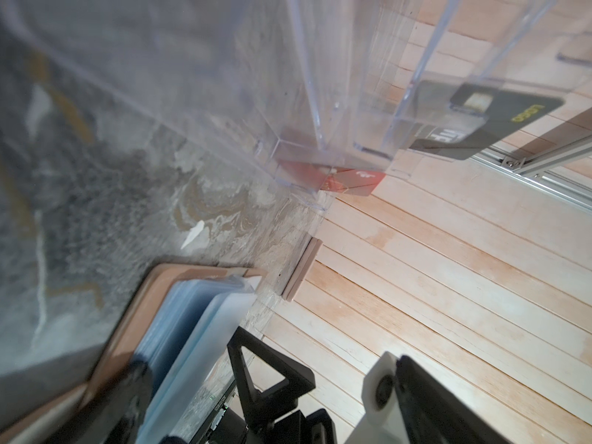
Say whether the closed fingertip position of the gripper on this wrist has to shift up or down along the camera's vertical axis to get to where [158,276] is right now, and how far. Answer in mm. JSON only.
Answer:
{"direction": "up", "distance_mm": 36}

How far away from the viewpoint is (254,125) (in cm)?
9.9

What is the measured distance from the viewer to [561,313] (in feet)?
2.303

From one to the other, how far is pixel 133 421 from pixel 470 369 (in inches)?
35.00

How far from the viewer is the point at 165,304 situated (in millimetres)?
87

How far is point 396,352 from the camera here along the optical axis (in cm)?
74.4

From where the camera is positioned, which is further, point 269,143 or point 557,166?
point 557,166

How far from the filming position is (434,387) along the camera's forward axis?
0.251ft

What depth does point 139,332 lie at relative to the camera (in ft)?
0.266

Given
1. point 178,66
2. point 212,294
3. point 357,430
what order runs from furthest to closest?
1. point 357,430
2. point 212,294
3. point 178,66

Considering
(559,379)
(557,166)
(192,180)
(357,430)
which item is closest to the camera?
(192,180)

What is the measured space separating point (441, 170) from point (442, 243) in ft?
0.625

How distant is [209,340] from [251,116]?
11.3 centimetres

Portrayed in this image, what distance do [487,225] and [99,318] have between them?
0.871 metres

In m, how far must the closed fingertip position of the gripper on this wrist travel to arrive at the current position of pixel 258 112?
0.094

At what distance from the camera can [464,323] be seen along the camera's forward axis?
28.64 inches

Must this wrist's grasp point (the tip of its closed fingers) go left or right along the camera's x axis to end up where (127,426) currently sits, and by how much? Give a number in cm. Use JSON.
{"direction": "left", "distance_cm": 4.4}

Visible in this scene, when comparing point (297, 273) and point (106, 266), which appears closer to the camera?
point (106, 266)

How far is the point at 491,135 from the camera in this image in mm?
147

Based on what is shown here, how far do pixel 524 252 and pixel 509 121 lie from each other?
773 mm

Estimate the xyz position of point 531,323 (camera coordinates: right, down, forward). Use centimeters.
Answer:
(60.8, 24.7, 71.0)

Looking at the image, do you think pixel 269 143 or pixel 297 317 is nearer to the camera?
pixel 269 143

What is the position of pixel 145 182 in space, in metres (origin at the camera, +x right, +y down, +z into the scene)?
(-0.039, -0.009, 0.060)

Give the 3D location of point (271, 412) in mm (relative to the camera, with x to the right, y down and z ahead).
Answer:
(-21, 147, 200)

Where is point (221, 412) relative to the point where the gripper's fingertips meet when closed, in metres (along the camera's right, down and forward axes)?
(-0.135, 0.290, 0.365)

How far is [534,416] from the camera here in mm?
699
